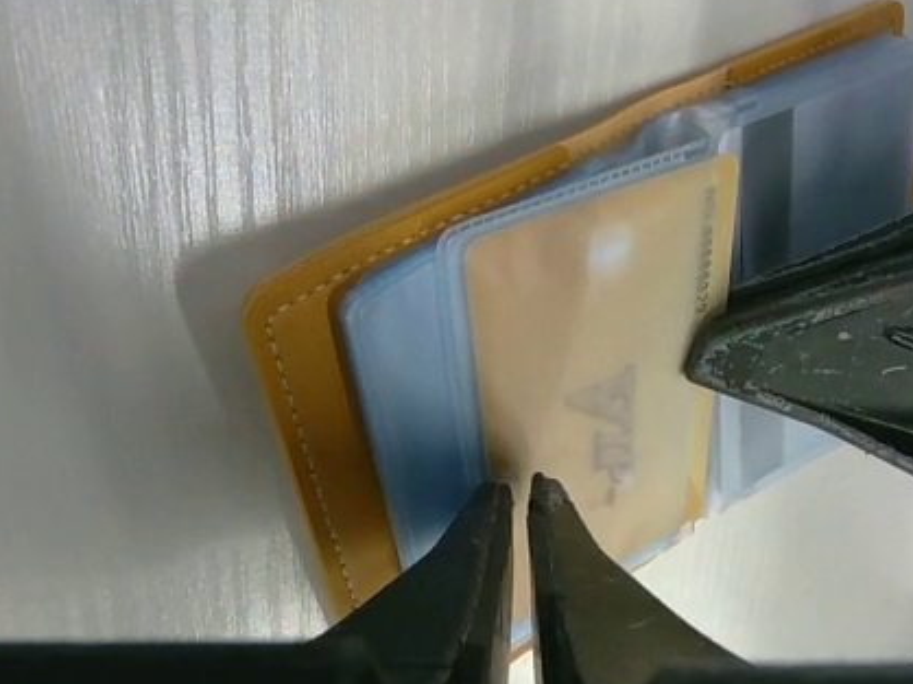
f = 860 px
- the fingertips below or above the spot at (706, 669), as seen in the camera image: Above.
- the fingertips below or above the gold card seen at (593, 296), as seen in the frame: Below.
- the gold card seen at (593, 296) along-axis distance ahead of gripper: 2 centimeters.
